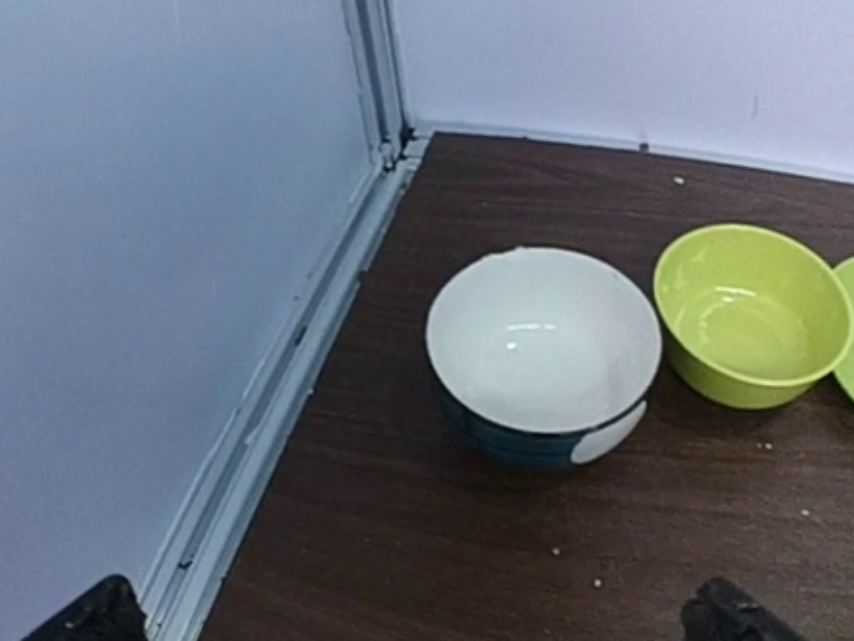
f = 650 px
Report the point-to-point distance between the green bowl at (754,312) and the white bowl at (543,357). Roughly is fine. approx. 134 mm
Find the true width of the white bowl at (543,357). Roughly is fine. approx. 108 mm
